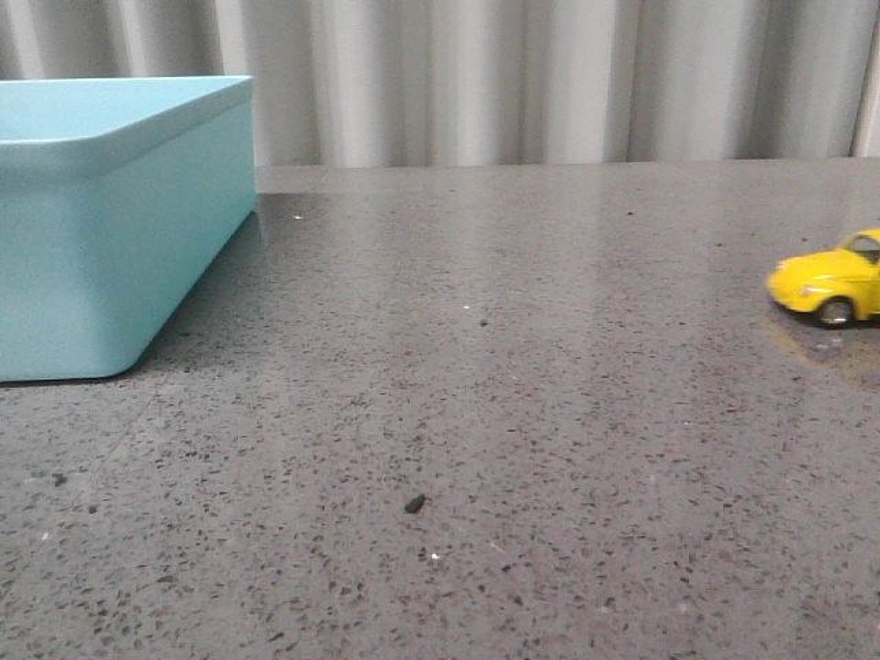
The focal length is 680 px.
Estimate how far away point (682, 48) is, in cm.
72.1
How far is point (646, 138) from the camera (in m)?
0.78
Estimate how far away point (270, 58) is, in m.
0.71
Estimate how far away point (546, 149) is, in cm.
76.7
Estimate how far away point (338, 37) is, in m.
0.69
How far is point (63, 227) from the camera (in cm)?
25.5
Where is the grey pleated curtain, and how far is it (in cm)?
(337, 81), 71.7 cm
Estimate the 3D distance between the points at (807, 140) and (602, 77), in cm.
23.2
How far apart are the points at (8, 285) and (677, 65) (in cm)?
68.4
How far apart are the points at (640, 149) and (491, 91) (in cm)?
20.6
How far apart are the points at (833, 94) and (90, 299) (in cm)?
72.2
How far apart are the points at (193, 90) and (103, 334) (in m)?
0.32
